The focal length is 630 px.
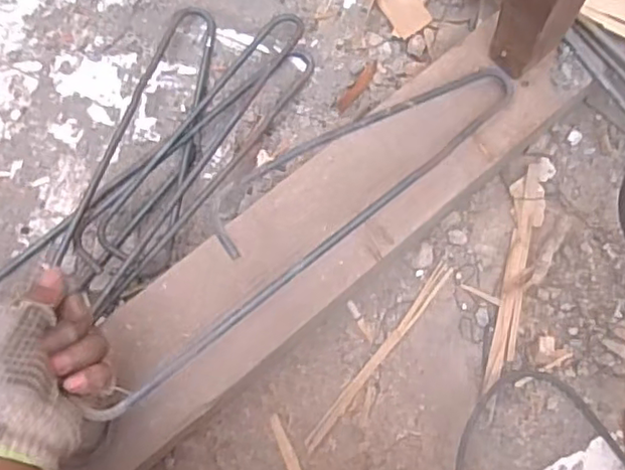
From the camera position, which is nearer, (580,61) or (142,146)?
(580,61)

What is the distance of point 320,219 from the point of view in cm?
57.5

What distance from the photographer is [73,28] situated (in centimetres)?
69.9

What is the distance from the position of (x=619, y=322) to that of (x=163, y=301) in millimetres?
427

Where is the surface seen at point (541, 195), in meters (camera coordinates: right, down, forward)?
(0.233, -0.040, 0.621)

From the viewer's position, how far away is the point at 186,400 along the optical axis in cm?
54.0

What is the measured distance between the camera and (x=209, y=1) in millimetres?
684

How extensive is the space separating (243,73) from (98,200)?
0.637ft

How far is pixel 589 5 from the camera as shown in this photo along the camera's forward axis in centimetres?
58.1

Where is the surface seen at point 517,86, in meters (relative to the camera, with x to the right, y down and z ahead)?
(0.197, -0.142, 0.582)

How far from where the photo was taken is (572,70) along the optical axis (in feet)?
1.911

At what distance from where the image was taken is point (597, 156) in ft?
2.071

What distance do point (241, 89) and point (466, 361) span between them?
358 mm

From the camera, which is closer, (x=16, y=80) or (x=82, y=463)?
(x=82, y=463)

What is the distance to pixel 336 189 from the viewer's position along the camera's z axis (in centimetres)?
58.0

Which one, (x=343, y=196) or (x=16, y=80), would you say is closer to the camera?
(x=343, y=196)

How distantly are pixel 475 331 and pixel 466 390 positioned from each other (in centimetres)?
5.6

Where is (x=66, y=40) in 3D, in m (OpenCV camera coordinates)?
(-0.266, -0.212, 0.694)

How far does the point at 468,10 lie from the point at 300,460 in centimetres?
49.3

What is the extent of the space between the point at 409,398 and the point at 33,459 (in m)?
0.318

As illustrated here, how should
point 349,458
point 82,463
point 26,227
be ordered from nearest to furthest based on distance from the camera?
point 82,463
point 349,458
point 26,227

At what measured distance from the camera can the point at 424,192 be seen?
1.859 ft

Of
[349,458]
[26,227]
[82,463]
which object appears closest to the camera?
[82,463]
